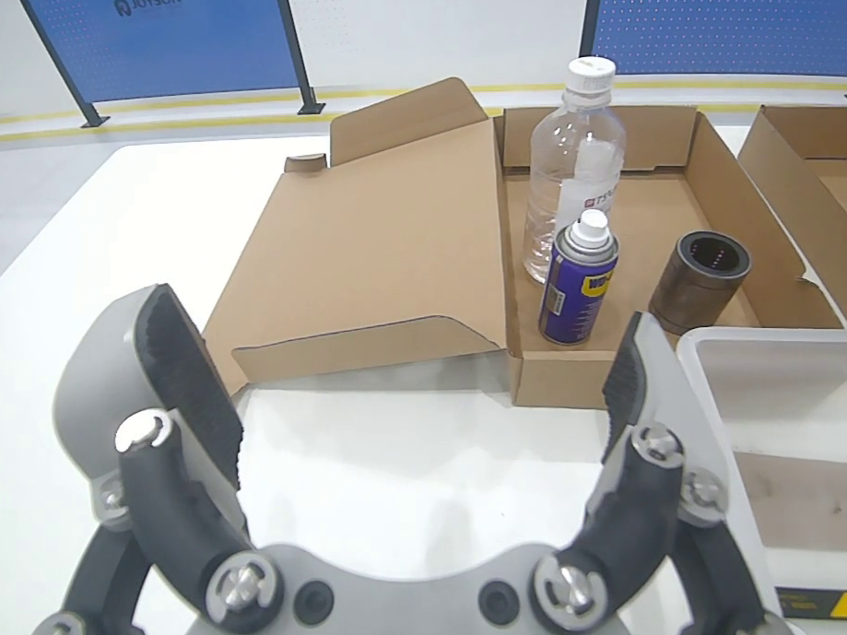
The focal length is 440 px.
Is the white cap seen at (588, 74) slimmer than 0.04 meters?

Yes

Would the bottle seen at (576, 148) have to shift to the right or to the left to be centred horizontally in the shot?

left

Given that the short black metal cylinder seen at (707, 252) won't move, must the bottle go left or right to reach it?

right

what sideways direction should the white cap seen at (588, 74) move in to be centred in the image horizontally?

left

